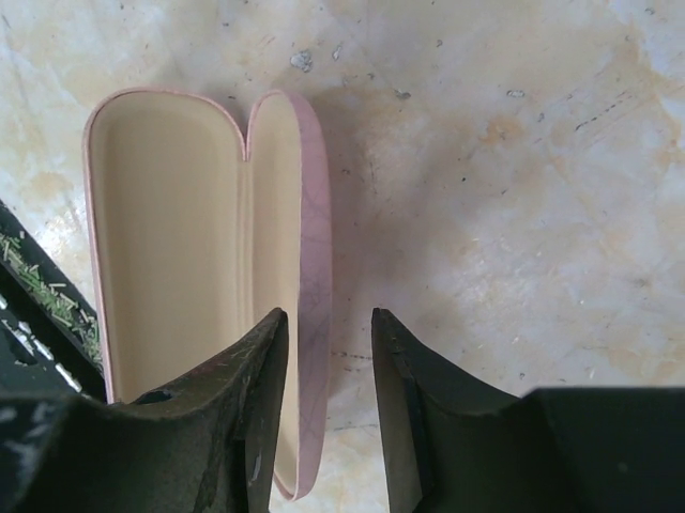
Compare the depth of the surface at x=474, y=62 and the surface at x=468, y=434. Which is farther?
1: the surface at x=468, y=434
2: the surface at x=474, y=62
2
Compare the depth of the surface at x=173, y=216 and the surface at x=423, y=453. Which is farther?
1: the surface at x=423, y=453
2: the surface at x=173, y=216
2
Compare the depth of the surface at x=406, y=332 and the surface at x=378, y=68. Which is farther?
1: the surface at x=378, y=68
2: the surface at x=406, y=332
1
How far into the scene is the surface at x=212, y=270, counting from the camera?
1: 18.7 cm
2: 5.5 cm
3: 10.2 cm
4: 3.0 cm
1
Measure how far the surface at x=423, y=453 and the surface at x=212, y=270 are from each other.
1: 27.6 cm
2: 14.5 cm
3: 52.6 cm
2
